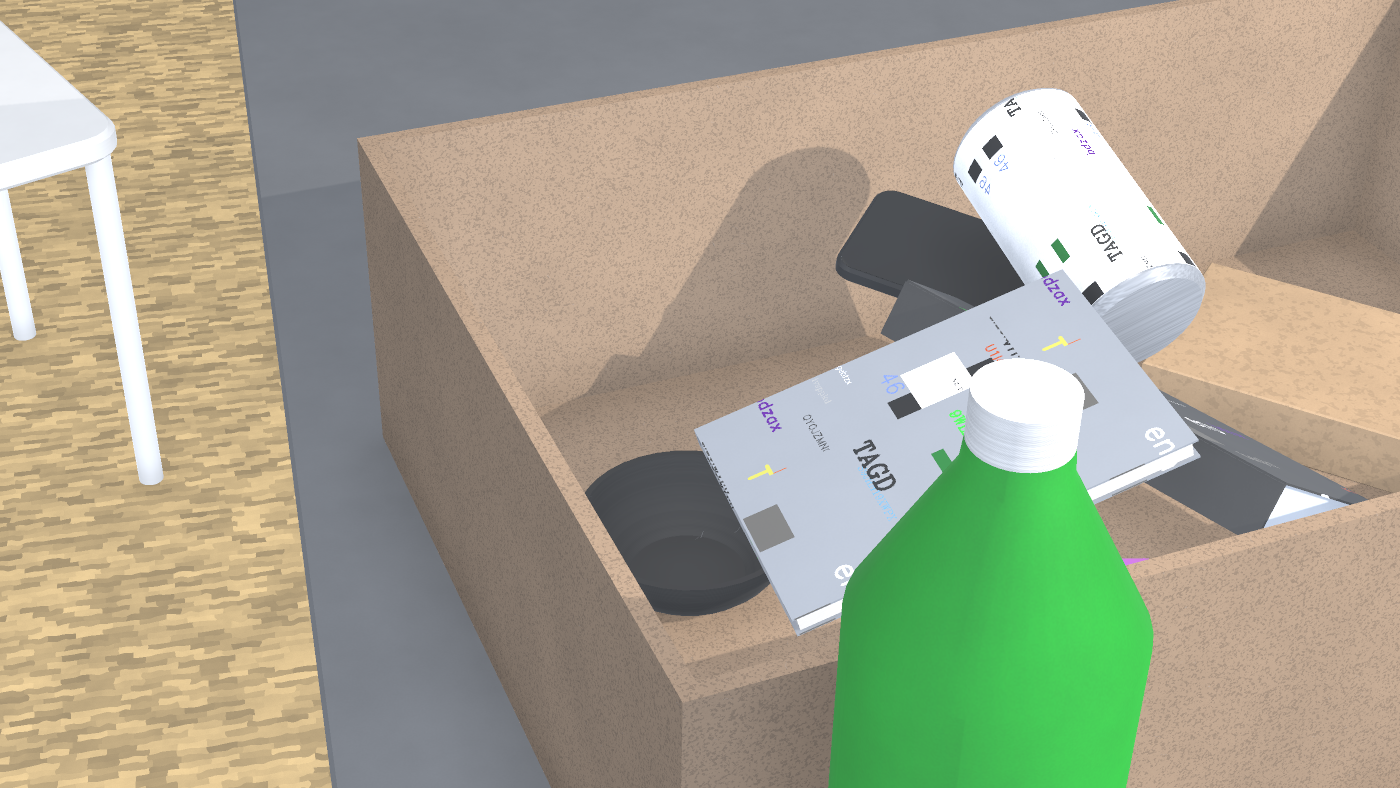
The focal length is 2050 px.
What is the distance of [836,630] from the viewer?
3.026 ft

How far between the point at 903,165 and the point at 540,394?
22.2cm

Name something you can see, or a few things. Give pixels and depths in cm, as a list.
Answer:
- bowl [678, 533]: 97.0 cm

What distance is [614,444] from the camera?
1035mm

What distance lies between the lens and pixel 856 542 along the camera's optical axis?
802 mm

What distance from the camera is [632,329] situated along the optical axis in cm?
105.6

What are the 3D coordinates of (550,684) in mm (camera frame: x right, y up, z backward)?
(-59, -114, -807)

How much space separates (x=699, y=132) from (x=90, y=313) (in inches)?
74.59

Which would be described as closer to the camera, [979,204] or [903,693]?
[903,693]

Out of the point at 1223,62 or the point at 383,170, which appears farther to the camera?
the point at 1223,62

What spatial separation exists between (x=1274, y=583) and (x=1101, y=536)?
19.6 centimetres

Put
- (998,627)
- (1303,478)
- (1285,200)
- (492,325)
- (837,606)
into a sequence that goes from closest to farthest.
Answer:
(998,627) < (837,606) < (1303,478) < (492,325) < (1285,200)

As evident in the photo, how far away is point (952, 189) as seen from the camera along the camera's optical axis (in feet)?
3.568

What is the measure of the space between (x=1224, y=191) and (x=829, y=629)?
1.333ft

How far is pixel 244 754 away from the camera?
2.061m

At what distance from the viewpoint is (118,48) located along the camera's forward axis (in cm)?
337.5

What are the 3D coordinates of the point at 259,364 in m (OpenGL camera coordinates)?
(-0.564, 0.038, -2.629)

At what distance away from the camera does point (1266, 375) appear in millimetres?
1037
